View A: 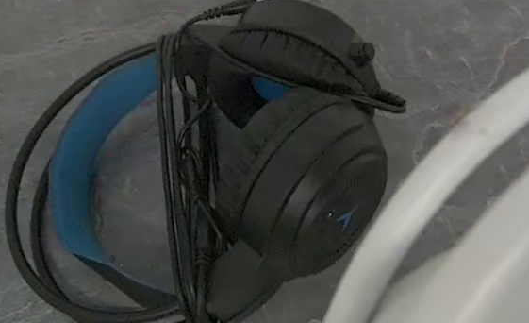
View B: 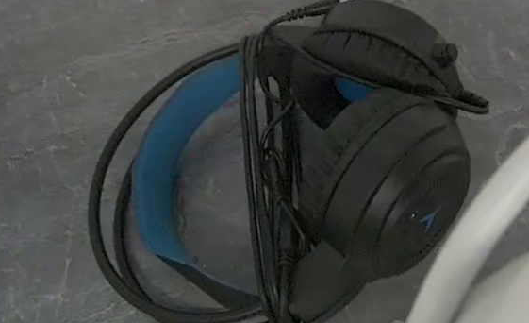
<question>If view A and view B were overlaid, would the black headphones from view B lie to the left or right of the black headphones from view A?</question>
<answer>Right.</answer>
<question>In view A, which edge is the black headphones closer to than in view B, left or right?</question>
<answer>Left.</answer>
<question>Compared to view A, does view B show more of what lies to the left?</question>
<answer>Yes.</answer>
